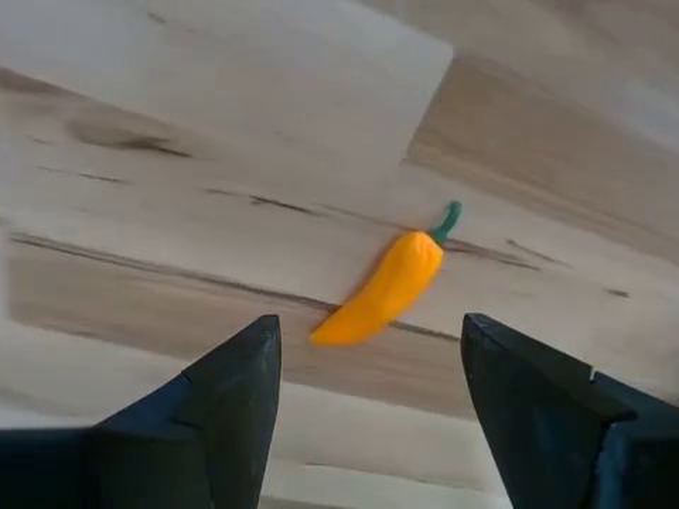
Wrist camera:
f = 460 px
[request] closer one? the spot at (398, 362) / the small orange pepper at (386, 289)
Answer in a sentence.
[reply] Checking the spot at (398, 362) against the small orange pepper at (386, 289), the one with less depth is the small orange pepper at (386, 289).
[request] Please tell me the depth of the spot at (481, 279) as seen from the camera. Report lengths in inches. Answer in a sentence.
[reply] From the lens, the spot at (481, 279) is about 6.0 in away.
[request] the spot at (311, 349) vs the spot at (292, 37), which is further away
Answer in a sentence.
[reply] Comparing the spot at (311, 349) with the spot at (292, 37), the object at greater depth is the spot at (311, 349).
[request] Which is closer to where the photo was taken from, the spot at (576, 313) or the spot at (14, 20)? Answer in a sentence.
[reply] From the camera's viewpoint, the closer of the spot at (576, 313) and the spot at (14, 20) is the spot at (14, 20).
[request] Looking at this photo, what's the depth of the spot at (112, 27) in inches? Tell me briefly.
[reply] The spot at (112, 27) sits 4.1 in from the camera.
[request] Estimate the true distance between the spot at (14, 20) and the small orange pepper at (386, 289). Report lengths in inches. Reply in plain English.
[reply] Straight-line distance, the spot at (14, 20) to the small orange pepper at (386, 289): 4.6 in.
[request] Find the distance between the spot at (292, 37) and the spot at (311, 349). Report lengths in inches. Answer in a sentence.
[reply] Taking depth into account, the spot at (292, 37) and the spot at (311, 349) are 4.2 in apart.
